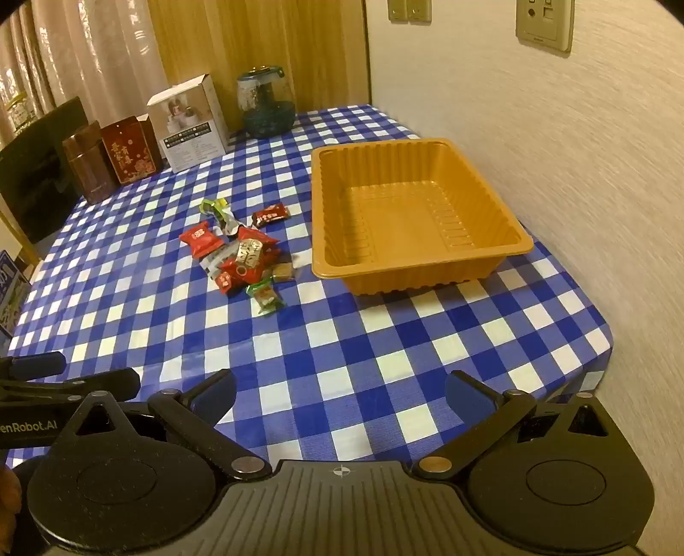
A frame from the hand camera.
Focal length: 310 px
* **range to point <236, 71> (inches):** 23.8
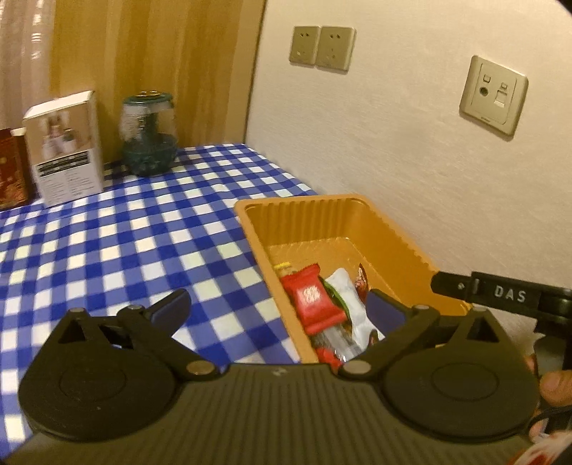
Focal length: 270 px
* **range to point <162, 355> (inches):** 2.5
